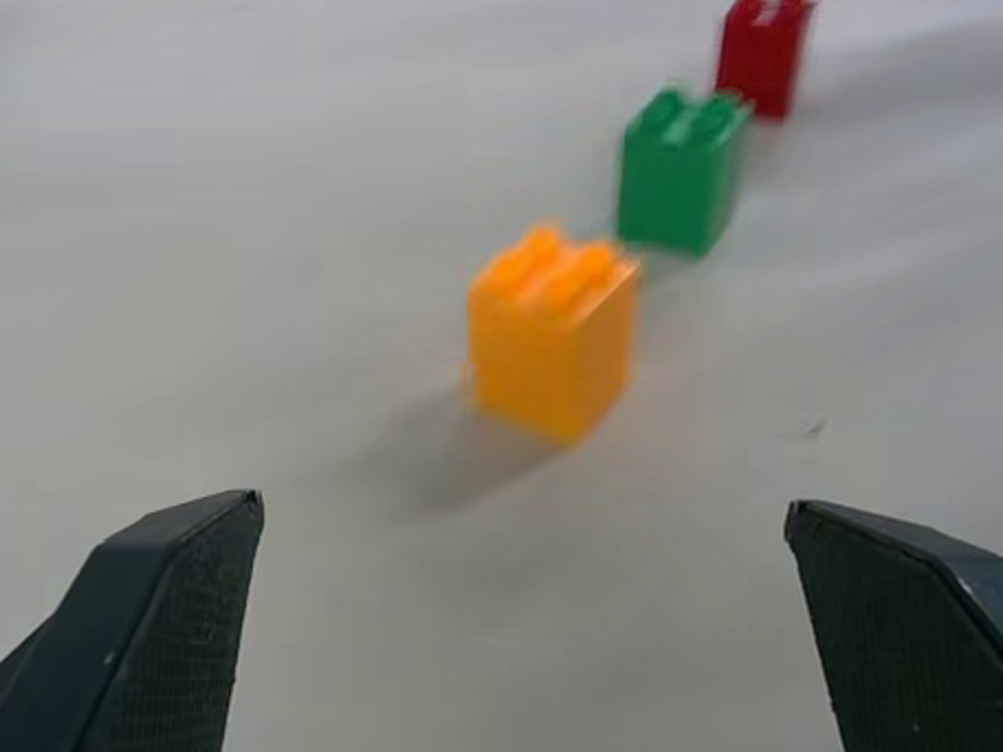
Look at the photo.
- the green cube seen at column 682, row 148 broader than 3 in
Reply YES or NO.
= NO
- As seen in the photo, which lies farther from the camera: the red cube seen at column 762, row 40 or the green cube seen at column 682, row 148?
= red cube
